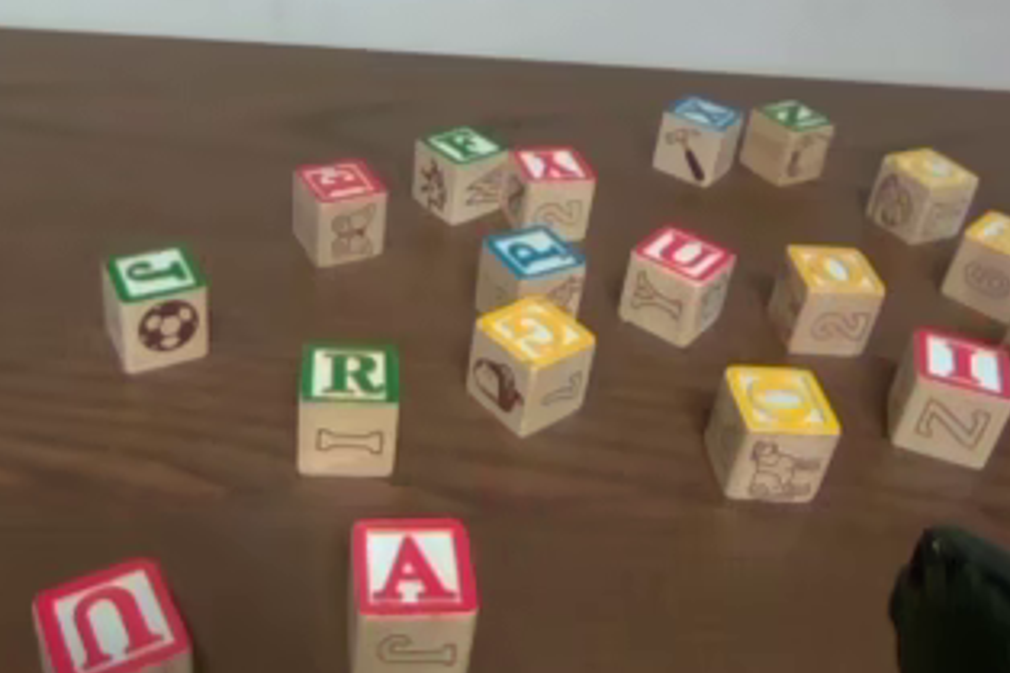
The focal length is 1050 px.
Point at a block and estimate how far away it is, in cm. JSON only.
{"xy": [114, 635], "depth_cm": 24.1}
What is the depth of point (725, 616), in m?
0.292
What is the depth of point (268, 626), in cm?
28.1
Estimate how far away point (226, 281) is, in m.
0.412
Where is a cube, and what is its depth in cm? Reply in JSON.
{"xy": [156, 284], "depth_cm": 35.6}
